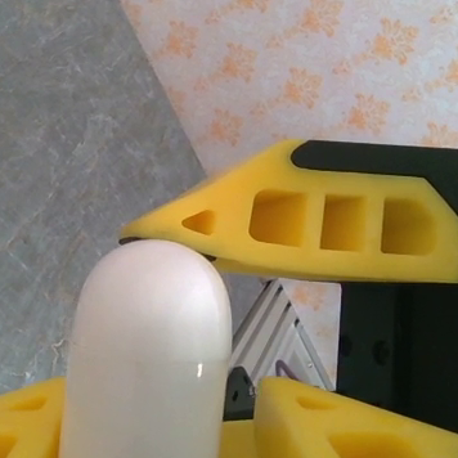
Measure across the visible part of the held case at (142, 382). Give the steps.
Physical size ≈ 2.2 cm
Opposite edges: (66, 374), (224, 392)
Apparent size = √((224 − 66)² + (392 − 374)²) = 159 px
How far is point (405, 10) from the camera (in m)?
0.600
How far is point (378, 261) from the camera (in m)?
0.094
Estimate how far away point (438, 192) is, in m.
0.096
